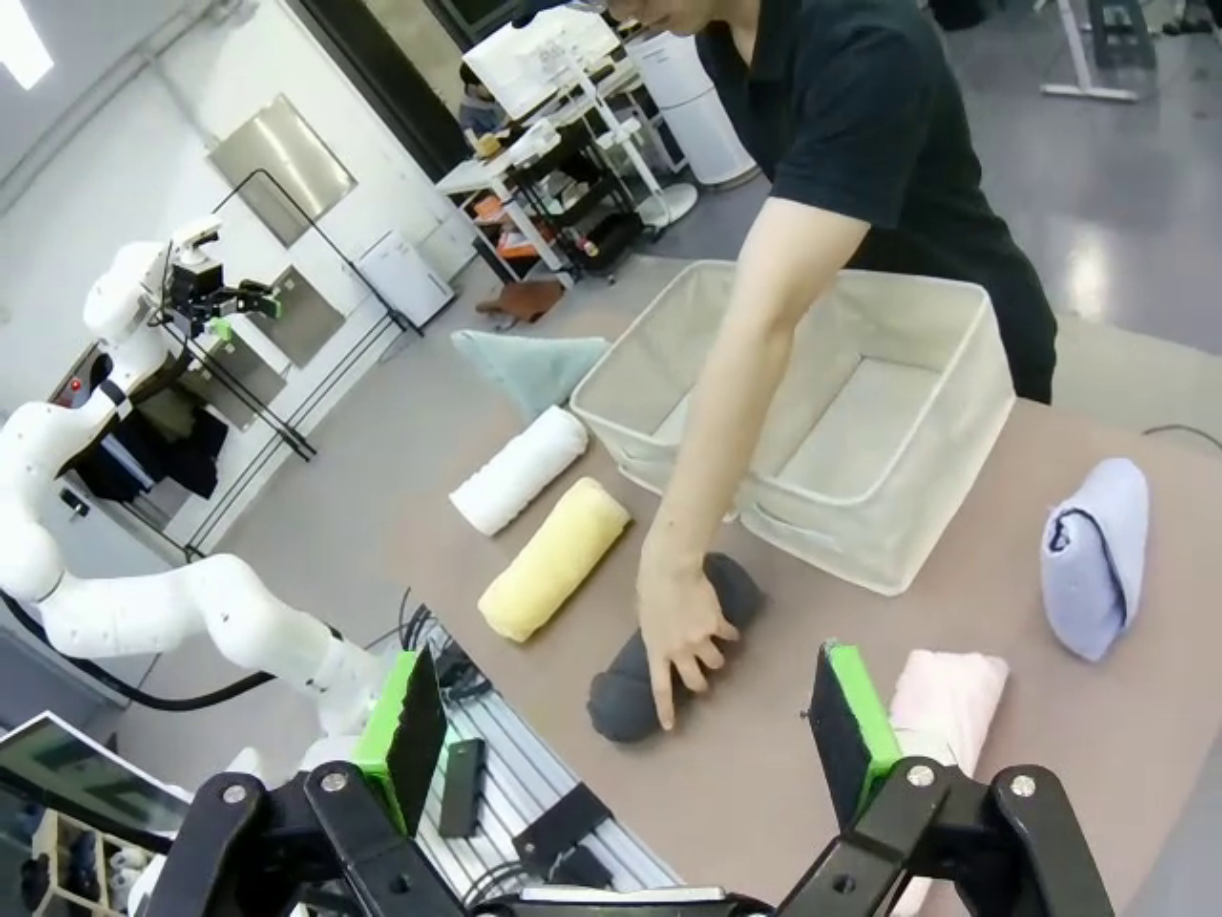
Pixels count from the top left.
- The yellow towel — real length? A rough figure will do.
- 21 cm
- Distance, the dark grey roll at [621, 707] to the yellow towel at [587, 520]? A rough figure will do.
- 26 cm
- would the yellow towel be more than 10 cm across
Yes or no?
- no
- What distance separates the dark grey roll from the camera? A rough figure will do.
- 63 cm
